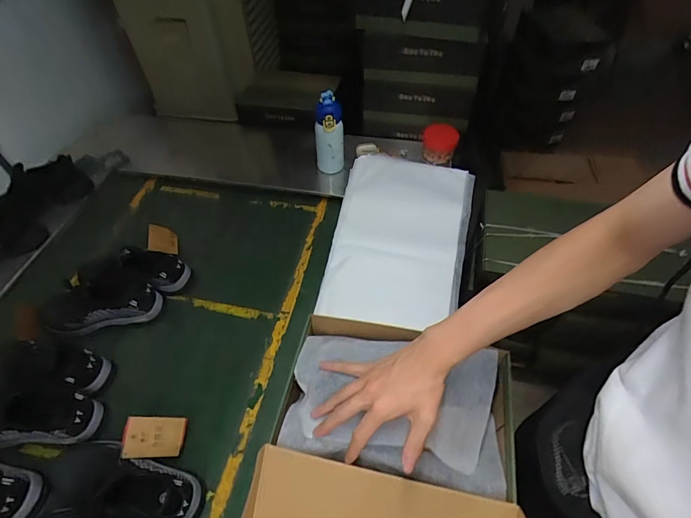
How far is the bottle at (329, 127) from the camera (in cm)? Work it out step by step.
Edge pixels: (328, 89), (329, 174)
Real span across the line of sight: about 23.9 cm
Span in pixels = sqrt((329 - 328)^2 + (174 - 89)^2) = 85 px
Focal length: about 390 px
Distance from the camera = focal length * real span / span in pixels = 390 * 23.9 / 85 = 109.7 cm
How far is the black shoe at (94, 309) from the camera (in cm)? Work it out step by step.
Edge pixels: (40, 317), (163, 297)
Real span across the line of sight: about 28.6 cm
Span in pixels = sqrt((163 - 40)^2 + (317 - 297)^2) = 125 px
Distance from the camera = focal length * real span / span in pixels = 390 * 28.6 / 125 = 89.2 cm
